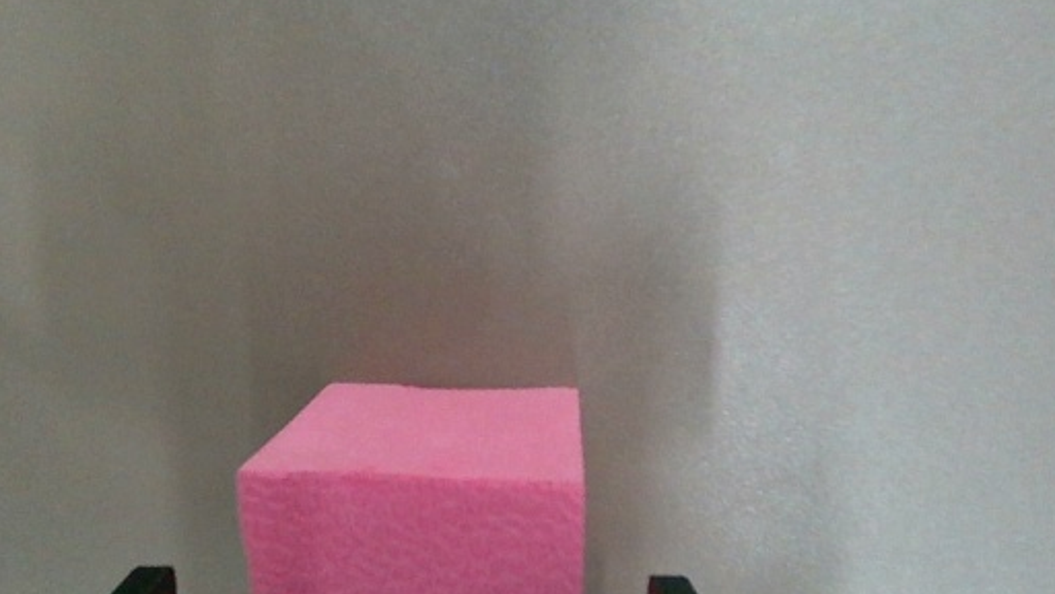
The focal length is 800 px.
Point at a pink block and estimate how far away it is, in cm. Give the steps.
Pixel: (413, 516)
Edge pixels: (251, 585), (581, 588)
Size in pixels = sqrt((581 - 251)**2 + (588 - 585)**2) = 330 px
Actual size ~ 5.8 cm
Depth = focal length * actual size / size in pixels = 800 * 5.8 / 330 = 14.1 cm
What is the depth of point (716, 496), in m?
0.189
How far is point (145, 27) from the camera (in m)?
0.185
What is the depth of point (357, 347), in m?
0.194
